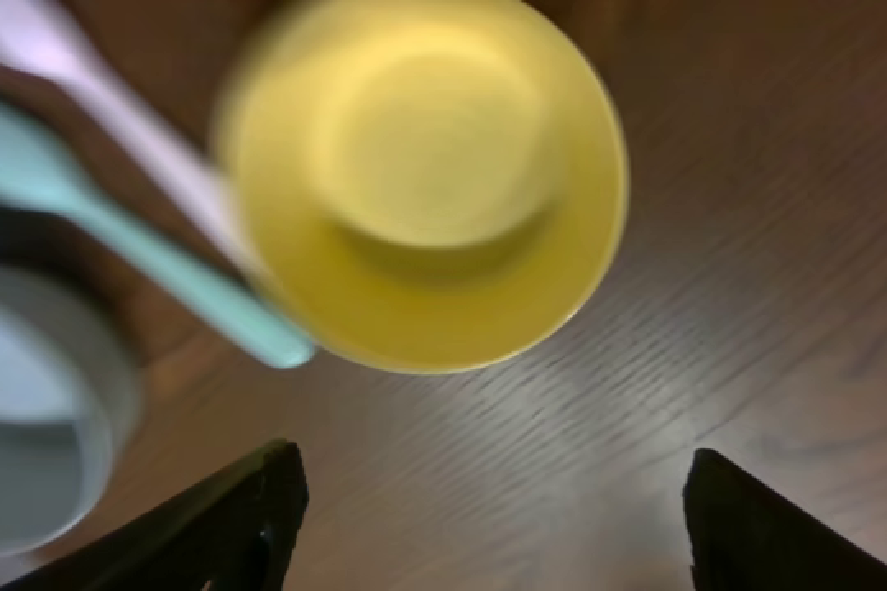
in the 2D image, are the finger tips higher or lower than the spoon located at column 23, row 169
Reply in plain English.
In the 2D image, the finger tips appear lower than the spoon located at column 23, row 169.
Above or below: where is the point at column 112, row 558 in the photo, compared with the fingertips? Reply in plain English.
In the photo, the point at column 112, row 558 is below the fingertips.
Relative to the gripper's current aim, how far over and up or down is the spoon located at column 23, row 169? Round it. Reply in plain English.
Centering the claw on the spoon located at column 23, row 169 means moving it 17 cm left and 3 cm up.
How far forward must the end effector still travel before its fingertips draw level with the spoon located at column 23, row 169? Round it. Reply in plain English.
Along the gripper's pointing direction, the spoon located at column 23, row 169 lies ahead of the fingertips by 13 cm.
